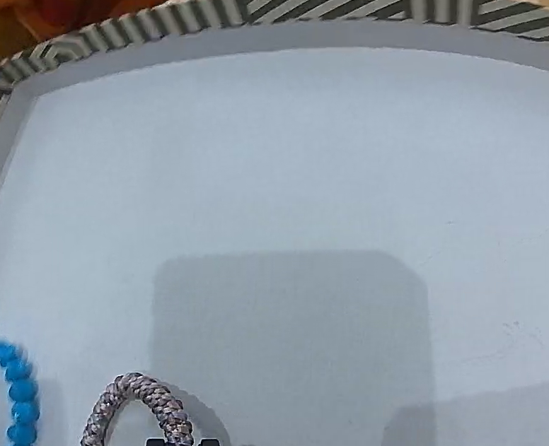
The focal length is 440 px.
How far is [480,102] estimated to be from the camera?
0.172 meters

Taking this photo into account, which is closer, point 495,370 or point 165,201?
point 495,370

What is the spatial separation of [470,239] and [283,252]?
0.220 feet

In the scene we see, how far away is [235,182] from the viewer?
0.564 ft

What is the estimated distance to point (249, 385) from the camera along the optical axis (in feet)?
0.430

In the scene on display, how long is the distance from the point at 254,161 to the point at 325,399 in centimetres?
9.5

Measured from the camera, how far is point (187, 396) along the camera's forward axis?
132 millimetres

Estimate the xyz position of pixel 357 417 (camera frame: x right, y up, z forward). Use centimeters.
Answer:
(2.7, -5.6, 12.1)

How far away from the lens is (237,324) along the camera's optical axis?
0.467 ft

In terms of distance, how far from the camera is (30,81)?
8.18 inches

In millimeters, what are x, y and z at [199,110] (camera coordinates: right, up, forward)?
(-32, 53, 196)

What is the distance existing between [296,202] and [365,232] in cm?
2.8

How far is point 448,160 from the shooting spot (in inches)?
6.31

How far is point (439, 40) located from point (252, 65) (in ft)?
0.291

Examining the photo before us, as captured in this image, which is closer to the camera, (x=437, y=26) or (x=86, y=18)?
(x=437, y=26)

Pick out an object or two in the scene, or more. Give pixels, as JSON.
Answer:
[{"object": "grey-purple braided bracelet", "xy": [112, 407]}, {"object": "blue beaded bracelet", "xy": [20, 386]}]

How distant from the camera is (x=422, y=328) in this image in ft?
0.430

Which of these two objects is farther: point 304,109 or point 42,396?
point 304,109
